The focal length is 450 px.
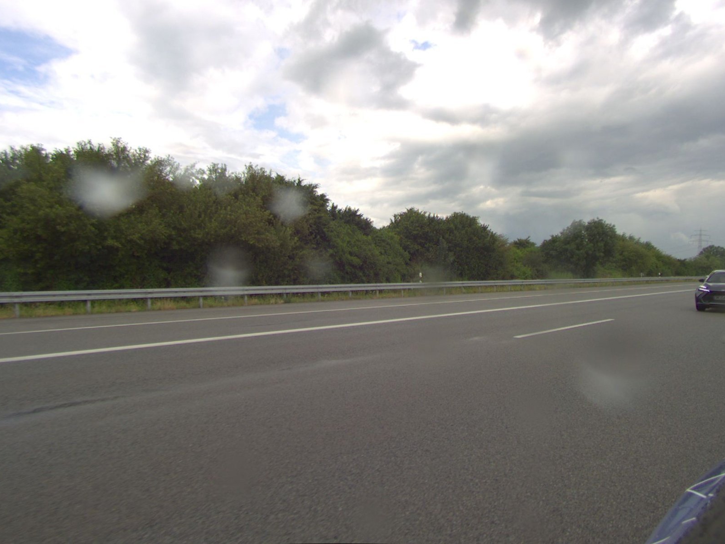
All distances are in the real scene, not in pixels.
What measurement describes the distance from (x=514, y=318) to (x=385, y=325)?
168 inches

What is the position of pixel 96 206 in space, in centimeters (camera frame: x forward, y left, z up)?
(2118, 1290, 309)

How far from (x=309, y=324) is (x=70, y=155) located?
2378 centimetres

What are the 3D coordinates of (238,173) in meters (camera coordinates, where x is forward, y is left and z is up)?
(32.16, 9.01, 6.88)

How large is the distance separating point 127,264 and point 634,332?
2362 cm

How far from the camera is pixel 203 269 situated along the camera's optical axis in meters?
26.4

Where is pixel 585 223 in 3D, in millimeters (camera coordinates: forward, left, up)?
(67025, -32338, 6830)

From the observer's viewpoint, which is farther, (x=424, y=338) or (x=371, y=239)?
(x=371, y=239)

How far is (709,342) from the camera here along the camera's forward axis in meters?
9.49

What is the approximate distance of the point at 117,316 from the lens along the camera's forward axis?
529 inches

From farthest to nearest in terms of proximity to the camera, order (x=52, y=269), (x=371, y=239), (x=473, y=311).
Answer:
(x=371, y=239) > (x=52, y=269) > (x=473, y=311)

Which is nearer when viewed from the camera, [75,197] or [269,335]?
[269,335]

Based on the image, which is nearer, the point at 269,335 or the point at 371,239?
the point at 269,335

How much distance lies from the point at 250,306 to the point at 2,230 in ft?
41.7

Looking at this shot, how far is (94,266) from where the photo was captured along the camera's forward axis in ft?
74.2

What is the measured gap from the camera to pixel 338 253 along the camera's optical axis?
35208 mm

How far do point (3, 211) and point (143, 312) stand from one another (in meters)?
13.1

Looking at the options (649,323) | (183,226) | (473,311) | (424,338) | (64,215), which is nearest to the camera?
(424,338)

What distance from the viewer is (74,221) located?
2061cm

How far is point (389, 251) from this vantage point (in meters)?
41.8

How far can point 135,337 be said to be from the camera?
9.34 meters

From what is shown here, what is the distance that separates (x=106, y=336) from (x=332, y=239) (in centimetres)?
2622

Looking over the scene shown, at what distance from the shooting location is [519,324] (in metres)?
12.2
